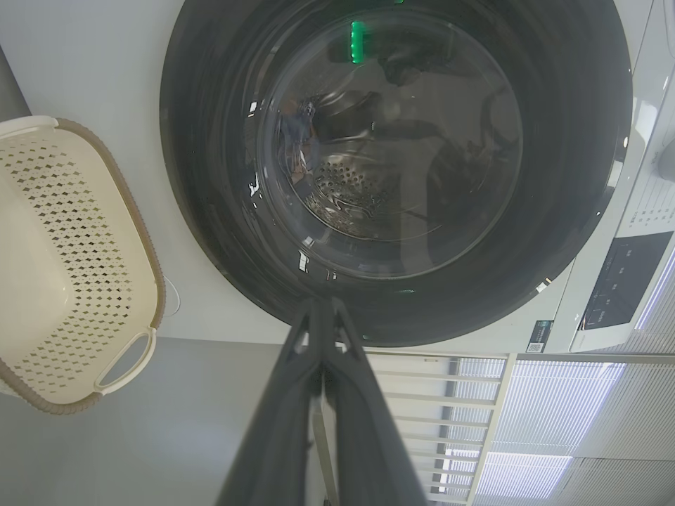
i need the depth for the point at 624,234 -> It's about 38.6 centimeters away.
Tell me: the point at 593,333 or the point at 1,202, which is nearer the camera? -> The point at 1,202, by the look of it.
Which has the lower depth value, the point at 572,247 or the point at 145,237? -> The point at 572,247, by the look of it.
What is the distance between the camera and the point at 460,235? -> It's roughly 39.7 centimeters from the lens.
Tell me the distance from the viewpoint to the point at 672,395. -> Somewhere near 70.2 centimeters.
